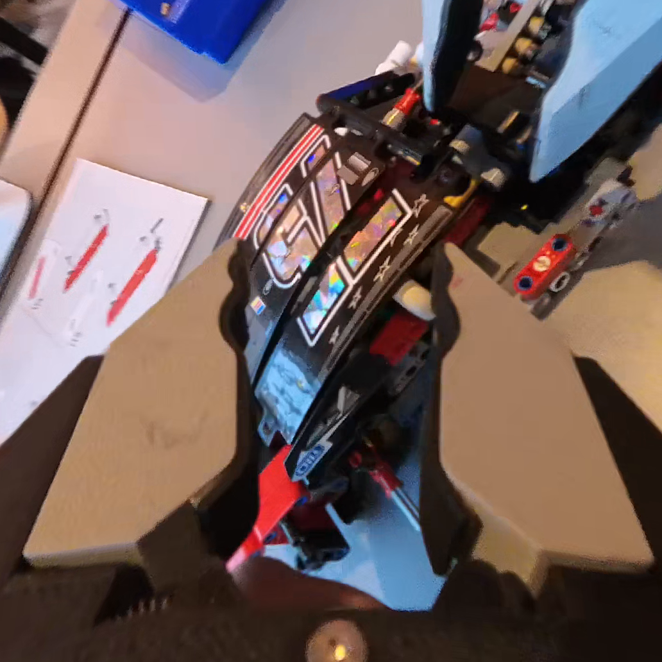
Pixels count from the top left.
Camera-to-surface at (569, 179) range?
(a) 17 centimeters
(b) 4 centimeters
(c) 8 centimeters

a

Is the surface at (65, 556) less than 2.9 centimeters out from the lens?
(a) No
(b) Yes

a

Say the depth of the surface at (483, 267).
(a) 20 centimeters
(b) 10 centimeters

a

